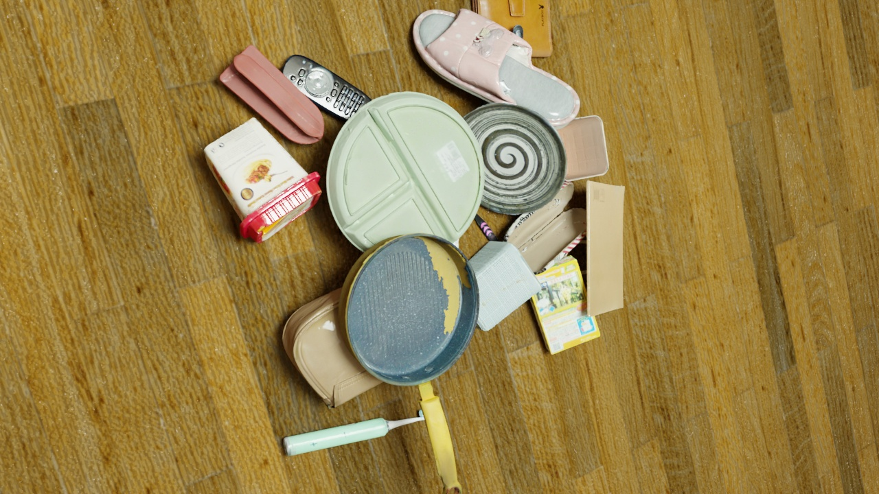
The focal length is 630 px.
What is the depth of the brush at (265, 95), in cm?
82.5
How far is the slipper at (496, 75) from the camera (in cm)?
90.3
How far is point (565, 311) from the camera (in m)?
0.990
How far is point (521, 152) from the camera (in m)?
0.913
